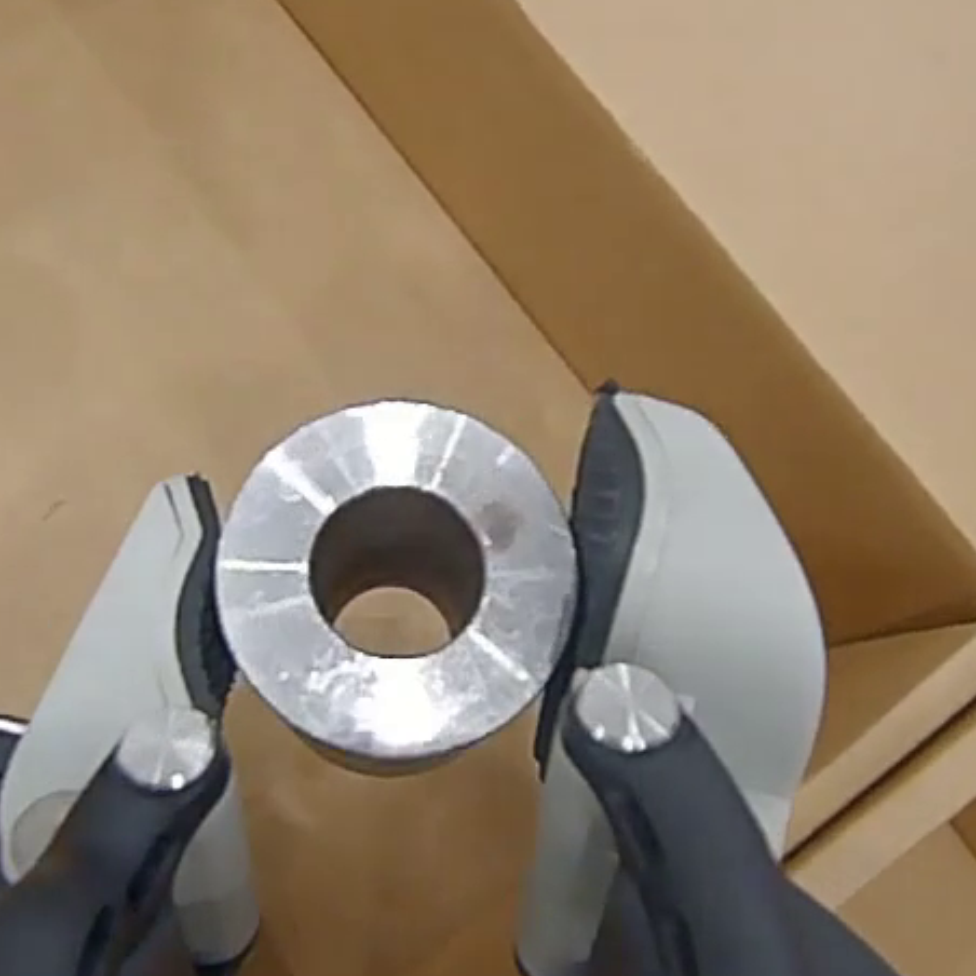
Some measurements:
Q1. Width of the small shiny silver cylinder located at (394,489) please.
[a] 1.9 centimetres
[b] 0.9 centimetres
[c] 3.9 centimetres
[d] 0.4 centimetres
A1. [c] 3.9 centimetres

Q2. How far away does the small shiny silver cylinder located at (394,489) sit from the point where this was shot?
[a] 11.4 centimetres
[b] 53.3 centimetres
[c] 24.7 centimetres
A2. [a] 11.4 centimetres

